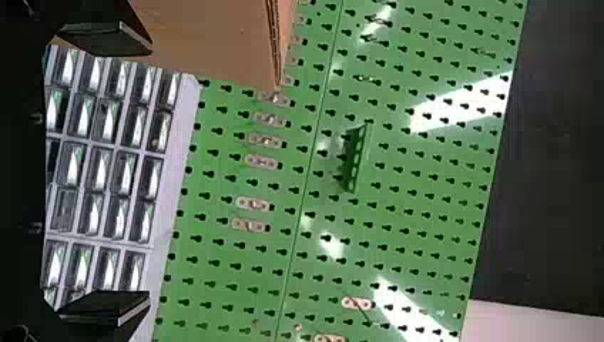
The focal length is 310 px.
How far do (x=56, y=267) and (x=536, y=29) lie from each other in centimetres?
185.0

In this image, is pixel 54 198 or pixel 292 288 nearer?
pixel 54 198

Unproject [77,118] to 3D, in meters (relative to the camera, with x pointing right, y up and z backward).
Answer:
(-0.385, 0.093, -0.518)

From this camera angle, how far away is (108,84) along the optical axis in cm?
53.0

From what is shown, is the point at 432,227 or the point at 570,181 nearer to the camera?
the point at 432,227

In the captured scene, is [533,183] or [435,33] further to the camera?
[533,183]

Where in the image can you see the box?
(214, 36)

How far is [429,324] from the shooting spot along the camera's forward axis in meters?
0.81

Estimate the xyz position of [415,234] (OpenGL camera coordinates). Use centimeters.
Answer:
(28.8, -15.6, -79.1)

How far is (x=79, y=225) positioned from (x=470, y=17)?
101.1 cm

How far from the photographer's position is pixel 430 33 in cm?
79.0

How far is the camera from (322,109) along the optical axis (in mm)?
749

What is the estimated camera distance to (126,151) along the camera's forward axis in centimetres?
53.7

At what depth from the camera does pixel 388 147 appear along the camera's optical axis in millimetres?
778

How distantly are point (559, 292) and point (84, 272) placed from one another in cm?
146.2

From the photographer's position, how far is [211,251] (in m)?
0.71

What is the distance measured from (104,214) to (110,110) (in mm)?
181

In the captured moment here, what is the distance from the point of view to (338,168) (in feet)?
2.49
